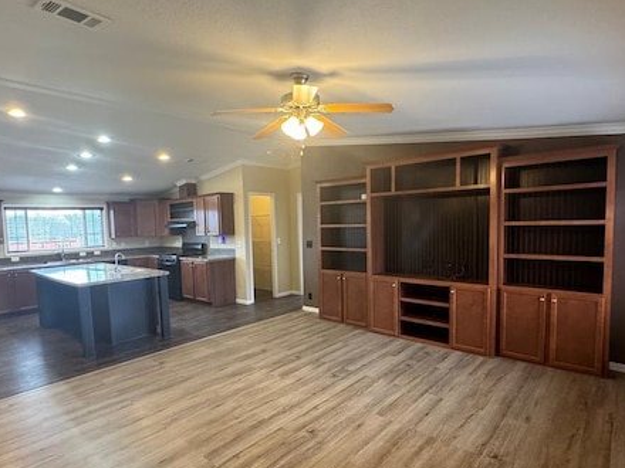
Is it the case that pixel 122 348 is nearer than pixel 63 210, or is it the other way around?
pixel 122 348

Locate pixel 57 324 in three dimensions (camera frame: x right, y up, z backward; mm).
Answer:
(-3925, -1386, -5451)

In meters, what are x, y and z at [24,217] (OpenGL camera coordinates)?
(-5.69, 0.32, -7.02)

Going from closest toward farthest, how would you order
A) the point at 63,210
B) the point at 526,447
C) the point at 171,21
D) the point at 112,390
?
1. the point at 171,21
2. the point at 526,447
3. the point at 112,390
4. the point at 63,210

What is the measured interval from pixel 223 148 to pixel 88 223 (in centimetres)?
408

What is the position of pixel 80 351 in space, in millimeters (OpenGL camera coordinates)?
(-2915, -1467, -4456)

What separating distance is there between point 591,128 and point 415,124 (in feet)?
5.53

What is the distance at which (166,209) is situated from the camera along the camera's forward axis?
27.8 ft

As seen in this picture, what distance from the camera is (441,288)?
198 inches

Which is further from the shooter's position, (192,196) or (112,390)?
(192,196)

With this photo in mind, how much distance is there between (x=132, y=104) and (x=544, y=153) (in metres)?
4.19

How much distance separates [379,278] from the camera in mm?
5200

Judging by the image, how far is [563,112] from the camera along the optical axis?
372 centimetres

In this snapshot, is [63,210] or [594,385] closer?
[594,385]

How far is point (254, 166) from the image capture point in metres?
7.38

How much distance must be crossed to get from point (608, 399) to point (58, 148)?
6733 millimetres

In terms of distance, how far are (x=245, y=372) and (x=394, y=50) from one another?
10.4ft

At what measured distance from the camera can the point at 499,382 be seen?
3719 millimetres

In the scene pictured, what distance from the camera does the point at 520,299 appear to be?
4227 millimetres

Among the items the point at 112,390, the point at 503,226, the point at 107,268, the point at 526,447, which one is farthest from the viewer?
the point at 107,268

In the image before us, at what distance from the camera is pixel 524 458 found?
101 inches

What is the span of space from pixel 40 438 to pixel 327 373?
2498 mm

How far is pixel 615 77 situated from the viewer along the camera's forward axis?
276 cm
